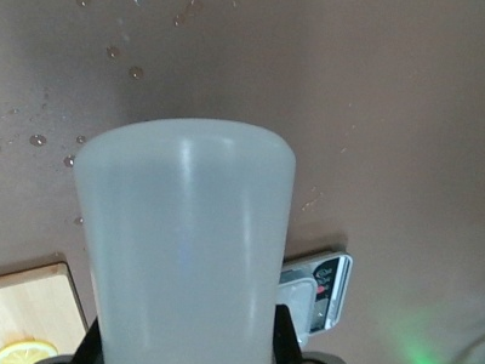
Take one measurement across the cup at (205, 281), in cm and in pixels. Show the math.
Actual span ≈ 5.4 cm
Endpoints: (93, 281), (278, 281)
Span in pixels = 278 - 93 = 185 px
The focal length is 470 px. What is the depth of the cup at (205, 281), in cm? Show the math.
Depth = focal length * actual span / span in pixels = 470 * 5.4 / 185 = 13.7 cm
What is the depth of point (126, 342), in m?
0.128
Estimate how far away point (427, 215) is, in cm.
57.0
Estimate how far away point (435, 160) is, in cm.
51.2
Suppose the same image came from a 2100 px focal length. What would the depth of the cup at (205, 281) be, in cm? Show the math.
Depth = focal length * actual span / span in pixels = 2100 * 5.4 / 185 = 61.3 cm
